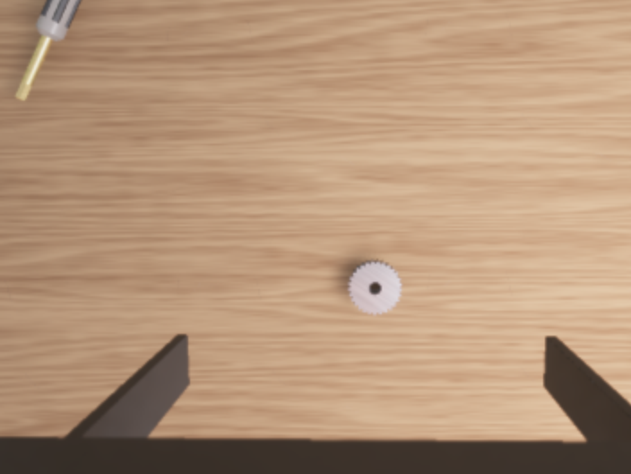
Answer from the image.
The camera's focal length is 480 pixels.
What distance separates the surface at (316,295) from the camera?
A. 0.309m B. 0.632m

A. 0.309m

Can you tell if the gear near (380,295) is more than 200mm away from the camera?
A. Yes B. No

A. Yes

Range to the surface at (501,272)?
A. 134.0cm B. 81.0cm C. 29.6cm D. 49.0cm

C. 29.6cm

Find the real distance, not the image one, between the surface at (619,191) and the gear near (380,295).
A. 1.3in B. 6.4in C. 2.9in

B. 6.4in

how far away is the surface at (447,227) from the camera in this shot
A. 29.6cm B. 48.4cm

A. 29.6cm

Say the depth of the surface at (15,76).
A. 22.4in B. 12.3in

B. 12.3in

